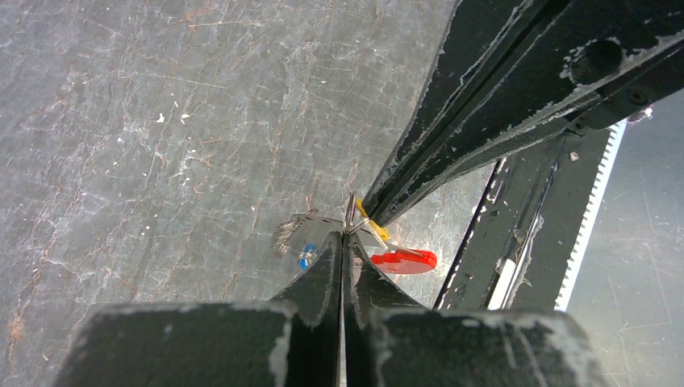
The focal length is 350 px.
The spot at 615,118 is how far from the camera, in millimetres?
113 mm.

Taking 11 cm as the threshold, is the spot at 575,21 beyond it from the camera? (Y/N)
N.

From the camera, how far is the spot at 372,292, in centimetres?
8.5 cm.

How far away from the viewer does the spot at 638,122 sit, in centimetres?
44.8 cm.

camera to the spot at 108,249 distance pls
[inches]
13.1 in.

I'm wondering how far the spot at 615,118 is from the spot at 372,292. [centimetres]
10.0 cm.

